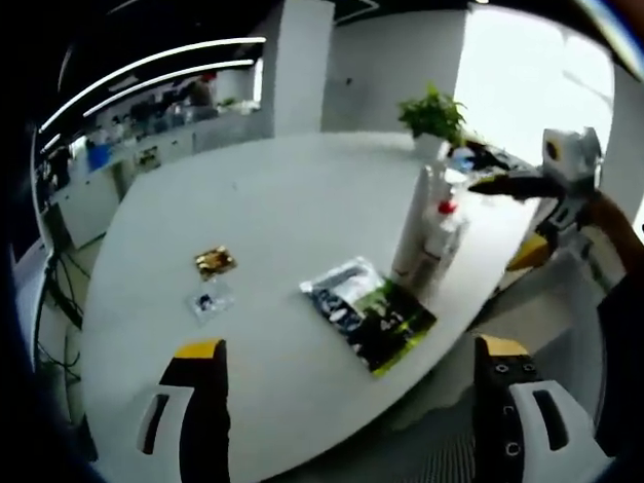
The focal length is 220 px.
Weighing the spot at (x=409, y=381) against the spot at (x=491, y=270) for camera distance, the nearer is the spot at (x=409, y=381).
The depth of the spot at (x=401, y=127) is two hundred twenty-seven centimetres.
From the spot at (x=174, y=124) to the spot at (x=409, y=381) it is four hundred twenty-seven centimetres.
